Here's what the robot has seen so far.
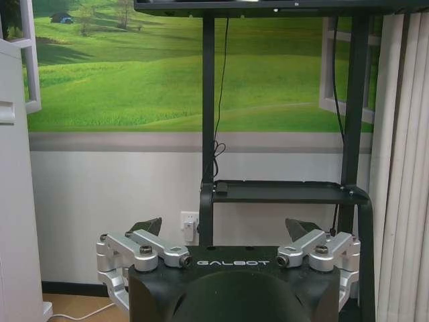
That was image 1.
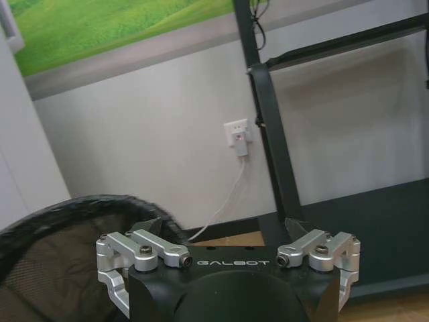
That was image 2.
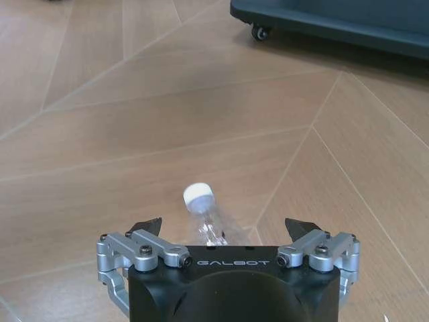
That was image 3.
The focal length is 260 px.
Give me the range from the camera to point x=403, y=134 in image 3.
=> 37.9 cm
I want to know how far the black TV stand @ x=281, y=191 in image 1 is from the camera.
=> 89.3 cm
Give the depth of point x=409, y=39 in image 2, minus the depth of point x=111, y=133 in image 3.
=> 43.4 cm
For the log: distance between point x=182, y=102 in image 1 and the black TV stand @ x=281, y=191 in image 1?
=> 52.6 cm
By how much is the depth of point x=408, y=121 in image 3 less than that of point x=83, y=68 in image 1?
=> 69.4 cm
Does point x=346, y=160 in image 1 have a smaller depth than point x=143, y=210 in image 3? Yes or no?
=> No
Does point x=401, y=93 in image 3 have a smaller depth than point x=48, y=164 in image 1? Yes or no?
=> Yes
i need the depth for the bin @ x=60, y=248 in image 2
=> 29.2 cm
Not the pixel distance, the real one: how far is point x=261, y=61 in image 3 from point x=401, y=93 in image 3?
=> 24.6 cm
